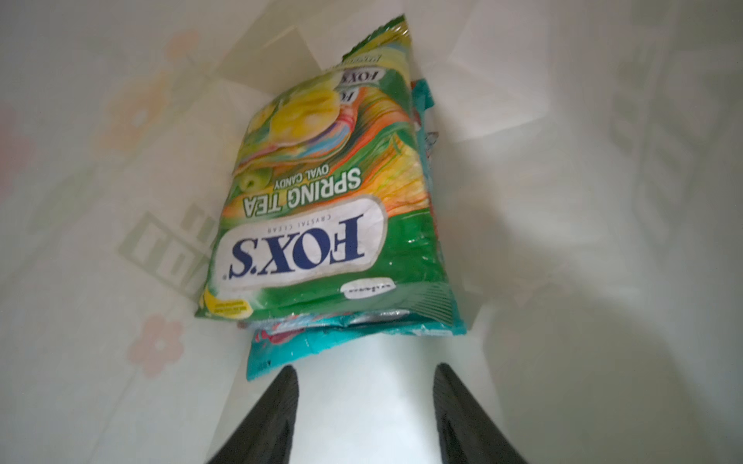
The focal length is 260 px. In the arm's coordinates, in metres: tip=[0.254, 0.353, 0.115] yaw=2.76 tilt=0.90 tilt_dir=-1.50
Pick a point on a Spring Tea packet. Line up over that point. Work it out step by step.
Spring Tea packet: pixel (329, 242)
Going straight down, the gripper lands at: (433, 351)
Offset right in the picture ≈ -0.036 m
Offset up in the picture ≈ 0.059 m
Picture right, in the arm's axes = (cos(yaw), sin(yaw)) = (cos(2.76), sin(2.76)) = (-0.928, 0.372)
Picture up, in the arm's axes = (-sin(yaw), cos(yaw)) = (-0.372, -0.928)
Move = offset right * picture right + offset up * picture up = -0.036 * (-0.928, 0.372) + 0.059 * (-0.372, -0.928) = (0.011, -0.068) m
Goal = tip + move = (0.254, 0.353) + (0.011, -0.068) = (0.265, 0.285) m
Length of the move = sqrt(0.011^2 + (-0.068)^2) = 0.069 m
Lined up already (within 0.02 m)? 0.069 >= 0.02, so no
